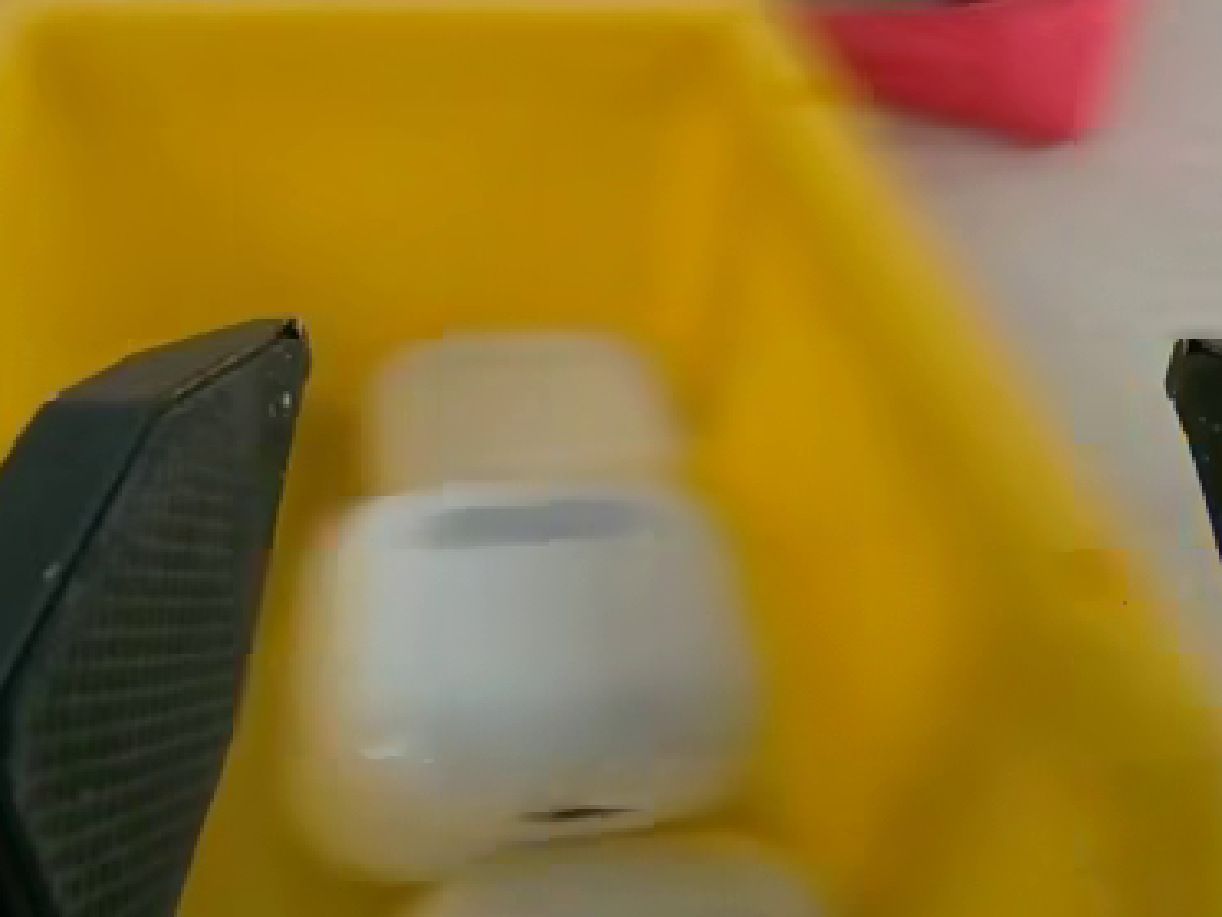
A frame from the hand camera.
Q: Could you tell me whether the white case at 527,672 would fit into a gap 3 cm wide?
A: no
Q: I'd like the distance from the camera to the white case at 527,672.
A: 16.5 cm
